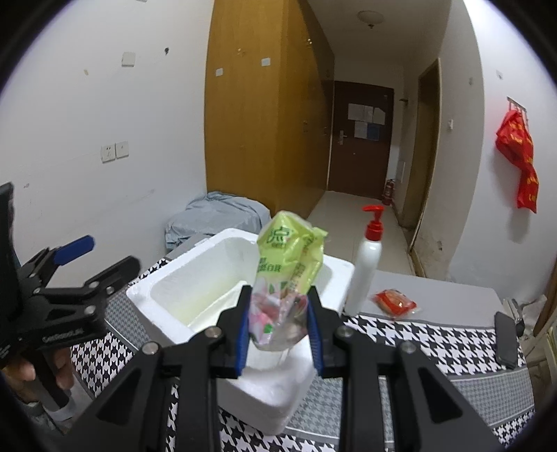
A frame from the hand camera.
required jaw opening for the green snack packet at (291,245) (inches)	1.1
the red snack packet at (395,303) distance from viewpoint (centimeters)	34.8
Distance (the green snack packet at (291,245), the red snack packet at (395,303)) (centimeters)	34.5
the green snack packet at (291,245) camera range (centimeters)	10.7
